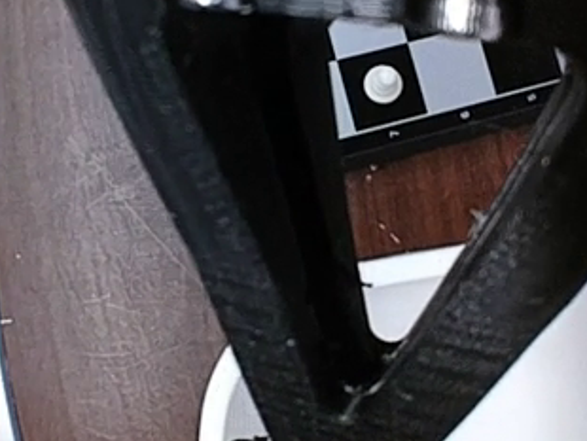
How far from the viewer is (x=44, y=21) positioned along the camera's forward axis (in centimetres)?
28.2

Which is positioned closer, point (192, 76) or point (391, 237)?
point (192, 76)

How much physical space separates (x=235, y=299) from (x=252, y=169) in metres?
0.01

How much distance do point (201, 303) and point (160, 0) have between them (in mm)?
242

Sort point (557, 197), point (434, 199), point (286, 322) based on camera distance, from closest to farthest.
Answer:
point (557, 197) < point (286, 322) < point (434, 199)

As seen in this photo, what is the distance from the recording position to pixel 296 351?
2.80 inches

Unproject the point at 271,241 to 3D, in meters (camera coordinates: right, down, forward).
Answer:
(-0.002, 0.002, 0.067)

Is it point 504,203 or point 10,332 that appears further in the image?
point 10,332

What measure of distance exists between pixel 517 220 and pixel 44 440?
29.9 cm

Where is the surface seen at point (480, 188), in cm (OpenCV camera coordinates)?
(8.3, -1.3, 27.9)

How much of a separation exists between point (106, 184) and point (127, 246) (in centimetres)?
3.0

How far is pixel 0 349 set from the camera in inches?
11.39

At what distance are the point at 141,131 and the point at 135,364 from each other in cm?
24.5

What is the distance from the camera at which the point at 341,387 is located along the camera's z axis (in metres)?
0.08

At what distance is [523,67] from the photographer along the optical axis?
260 millimetres

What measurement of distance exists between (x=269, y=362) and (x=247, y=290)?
0.034 feet

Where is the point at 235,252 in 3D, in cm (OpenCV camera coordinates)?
(-0.6, 0.3, 6.6)

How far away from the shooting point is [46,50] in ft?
0.93

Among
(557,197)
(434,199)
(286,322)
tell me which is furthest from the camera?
(434,199)

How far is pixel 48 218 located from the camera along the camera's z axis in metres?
0.29

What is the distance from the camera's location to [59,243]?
0.29 m

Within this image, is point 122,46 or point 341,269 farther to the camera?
point 341,269

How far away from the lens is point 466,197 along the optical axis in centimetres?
27.9
